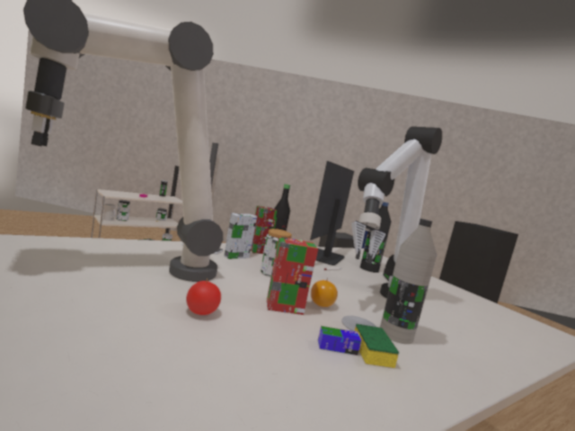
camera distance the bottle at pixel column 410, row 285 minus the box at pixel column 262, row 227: -54.0 centimeters
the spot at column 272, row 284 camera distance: 81.6 centimeters
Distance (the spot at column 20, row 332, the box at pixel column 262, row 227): 85.6 centimeters
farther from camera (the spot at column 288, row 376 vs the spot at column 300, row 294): The spot at column 300, row 294
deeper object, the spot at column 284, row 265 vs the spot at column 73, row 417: The spot at column 284, row 265
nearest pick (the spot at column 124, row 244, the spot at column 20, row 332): The spot at column 20, row 332
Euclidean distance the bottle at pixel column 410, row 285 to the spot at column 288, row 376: 37.4 centimeters
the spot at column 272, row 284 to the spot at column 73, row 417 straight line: 47.8 centimeters
